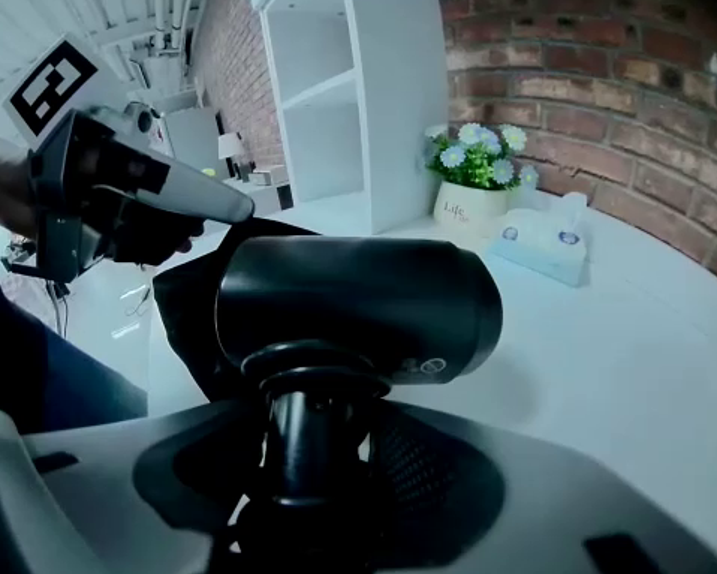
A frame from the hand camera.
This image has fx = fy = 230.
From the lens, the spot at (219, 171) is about 73.8 in away.
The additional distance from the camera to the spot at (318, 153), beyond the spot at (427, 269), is 16.8 in.
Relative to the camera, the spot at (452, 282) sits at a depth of 3.5 in.
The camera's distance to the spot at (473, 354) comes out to 3.7 in.
